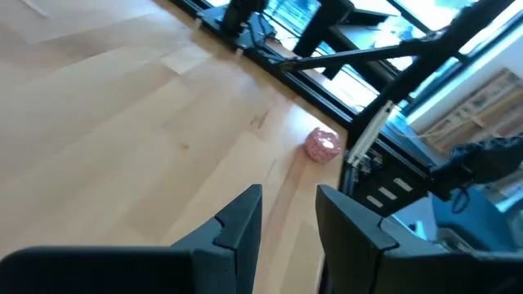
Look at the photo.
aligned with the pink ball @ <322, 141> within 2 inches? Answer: no
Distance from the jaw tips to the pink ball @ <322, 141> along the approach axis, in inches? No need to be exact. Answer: 14 inches
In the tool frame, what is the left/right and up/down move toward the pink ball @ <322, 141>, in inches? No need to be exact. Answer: right by 4 inches, down by 4 inches
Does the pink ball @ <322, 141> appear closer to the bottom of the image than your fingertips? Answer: no
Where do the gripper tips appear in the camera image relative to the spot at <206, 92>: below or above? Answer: below
